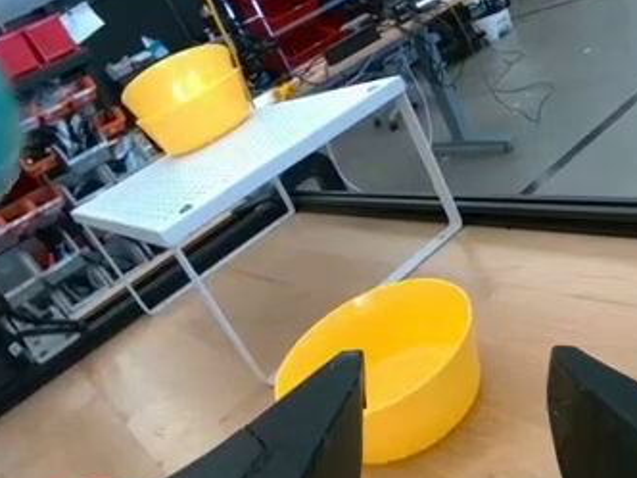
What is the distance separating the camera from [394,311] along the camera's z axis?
38.6 centimetres

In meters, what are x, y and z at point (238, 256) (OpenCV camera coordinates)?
(-0.092, 0.022, 0.753)

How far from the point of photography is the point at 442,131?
3.531 m

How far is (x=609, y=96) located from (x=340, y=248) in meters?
2.972

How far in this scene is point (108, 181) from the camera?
2.332 meters

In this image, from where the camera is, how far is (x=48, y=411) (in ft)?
2.001

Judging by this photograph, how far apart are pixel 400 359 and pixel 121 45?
4087 millimetres

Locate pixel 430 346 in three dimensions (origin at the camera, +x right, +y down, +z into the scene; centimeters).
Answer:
(6.9, 6.6, 37.3)

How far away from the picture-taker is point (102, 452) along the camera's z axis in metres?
0.484

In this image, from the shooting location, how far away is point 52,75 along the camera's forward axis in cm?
227.3

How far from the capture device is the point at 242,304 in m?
0.610

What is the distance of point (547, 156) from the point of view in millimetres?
2809

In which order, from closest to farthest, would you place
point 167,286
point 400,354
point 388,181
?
point 400,354, point 167,286, point 388,181

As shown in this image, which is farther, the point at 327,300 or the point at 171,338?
the point at 171,338

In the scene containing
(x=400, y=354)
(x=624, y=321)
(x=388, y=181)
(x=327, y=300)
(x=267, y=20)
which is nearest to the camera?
(x=624, y=321)

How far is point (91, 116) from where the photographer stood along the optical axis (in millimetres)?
2320

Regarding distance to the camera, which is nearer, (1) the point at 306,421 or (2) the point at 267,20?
(1) the point at 306,421

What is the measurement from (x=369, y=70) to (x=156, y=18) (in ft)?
5.232

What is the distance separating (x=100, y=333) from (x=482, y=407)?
507 millimetres

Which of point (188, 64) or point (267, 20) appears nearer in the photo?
point (188, 64)

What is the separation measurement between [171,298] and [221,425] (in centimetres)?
31.3

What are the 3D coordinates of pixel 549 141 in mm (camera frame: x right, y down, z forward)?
(1140, -481, 2968)

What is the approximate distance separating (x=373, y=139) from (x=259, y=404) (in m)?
3.634
